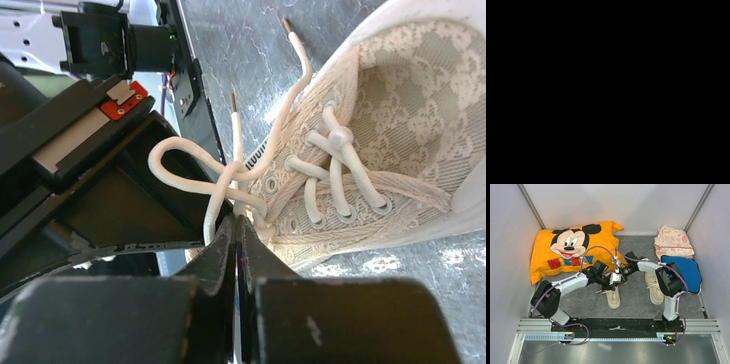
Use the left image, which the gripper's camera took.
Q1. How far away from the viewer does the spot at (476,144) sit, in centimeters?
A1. 8.5 centimeters

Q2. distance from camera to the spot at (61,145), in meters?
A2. 0.103 meters

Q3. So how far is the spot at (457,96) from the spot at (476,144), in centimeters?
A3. 1.8 centimeters

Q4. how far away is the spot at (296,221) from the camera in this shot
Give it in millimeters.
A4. 148 millimeters

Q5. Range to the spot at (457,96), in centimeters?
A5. 9.2 centimeters

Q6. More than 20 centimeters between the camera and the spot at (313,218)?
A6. no

